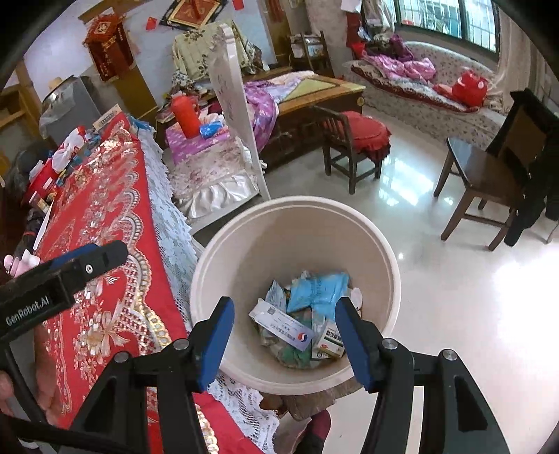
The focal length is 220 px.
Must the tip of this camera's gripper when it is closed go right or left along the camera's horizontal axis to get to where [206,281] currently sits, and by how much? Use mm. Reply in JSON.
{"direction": "left", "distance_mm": 111}

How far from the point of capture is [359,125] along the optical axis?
104.1 centimetres

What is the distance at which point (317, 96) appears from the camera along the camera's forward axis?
4.178 ft

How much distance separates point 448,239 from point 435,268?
8.89 inches

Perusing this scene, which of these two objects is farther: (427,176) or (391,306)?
(427,176)

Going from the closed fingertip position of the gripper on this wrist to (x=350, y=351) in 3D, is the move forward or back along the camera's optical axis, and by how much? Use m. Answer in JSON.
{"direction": "back", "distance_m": 0.045}

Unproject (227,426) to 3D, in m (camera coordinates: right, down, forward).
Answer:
(-0.055, 0.183, 0.160)

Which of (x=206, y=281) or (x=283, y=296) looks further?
(x=283, y=296)

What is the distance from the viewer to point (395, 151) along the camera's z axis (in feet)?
4.779

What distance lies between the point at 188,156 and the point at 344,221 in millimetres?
1137

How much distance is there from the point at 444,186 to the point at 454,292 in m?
0.801

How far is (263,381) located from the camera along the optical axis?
20.7 centimetres

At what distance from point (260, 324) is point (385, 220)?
105.8 cm

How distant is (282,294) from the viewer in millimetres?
460

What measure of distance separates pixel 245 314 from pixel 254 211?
0.200 meters

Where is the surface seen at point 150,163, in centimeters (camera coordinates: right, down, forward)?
(-42.7, -27.3, 57.2)

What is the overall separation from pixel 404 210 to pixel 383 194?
0.579 feet

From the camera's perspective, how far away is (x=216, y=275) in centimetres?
32.4

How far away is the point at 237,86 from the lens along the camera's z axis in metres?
0.496

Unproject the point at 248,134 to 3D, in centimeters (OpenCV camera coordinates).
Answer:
(-11.9, -41.9, 72.1)

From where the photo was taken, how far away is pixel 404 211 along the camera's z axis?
45.96 inches

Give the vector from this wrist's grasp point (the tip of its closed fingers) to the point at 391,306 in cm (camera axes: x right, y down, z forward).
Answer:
(13.1, 3.4, 9.8)

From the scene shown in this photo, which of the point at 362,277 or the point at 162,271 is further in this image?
the point at 362,277

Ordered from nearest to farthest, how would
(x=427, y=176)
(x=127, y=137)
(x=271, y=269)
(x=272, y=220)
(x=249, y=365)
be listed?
1. (x=249, y=365)
2. (x=272, y=220)
3. (x=271, y=269)
4. (x=127, y=137)
5. (x=427, y=176)

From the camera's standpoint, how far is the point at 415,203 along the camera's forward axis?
1.179m

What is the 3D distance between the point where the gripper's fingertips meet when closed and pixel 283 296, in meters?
0.336

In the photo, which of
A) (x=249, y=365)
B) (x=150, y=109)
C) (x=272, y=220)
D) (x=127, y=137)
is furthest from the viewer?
(x=150, y=109)
